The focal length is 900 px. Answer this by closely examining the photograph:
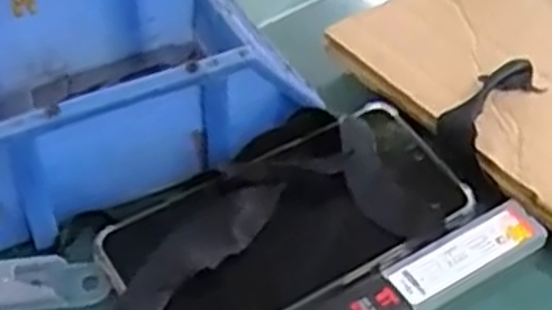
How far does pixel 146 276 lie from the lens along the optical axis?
0.386 m

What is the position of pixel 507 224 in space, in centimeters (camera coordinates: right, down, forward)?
(10.9, 3.3, 41.7)

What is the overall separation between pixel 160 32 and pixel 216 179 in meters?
0.120

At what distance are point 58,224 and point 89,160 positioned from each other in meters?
0.038

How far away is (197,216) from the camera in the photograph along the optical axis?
15.92 inches

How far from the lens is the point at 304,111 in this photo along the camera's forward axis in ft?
1.454

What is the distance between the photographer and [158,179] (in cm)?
43.1

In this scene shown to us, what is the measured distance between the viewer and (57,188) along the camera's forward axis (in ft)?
1.323

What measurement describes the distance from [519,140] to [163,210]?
181 mm

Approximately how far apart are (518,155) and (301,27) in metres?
0.176

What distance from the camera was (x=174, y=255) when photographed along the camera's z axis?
15.22 inches

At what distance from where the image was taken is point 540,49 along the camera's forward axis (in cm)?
49.6

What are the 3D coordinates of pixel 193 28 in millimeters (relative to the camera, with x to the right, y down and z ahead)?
(-47, -72, 515)

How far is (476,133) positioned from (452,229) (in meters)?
0.054

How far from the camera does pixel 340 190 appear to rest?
43.8cm

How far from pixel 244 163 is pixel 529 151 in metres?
0.144

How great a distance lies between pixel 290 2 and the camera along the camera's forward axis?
0.571 meters

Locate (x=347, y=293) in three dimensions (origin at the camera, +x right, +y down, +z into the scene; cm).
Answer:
(3.2, 6.1, 39.0)
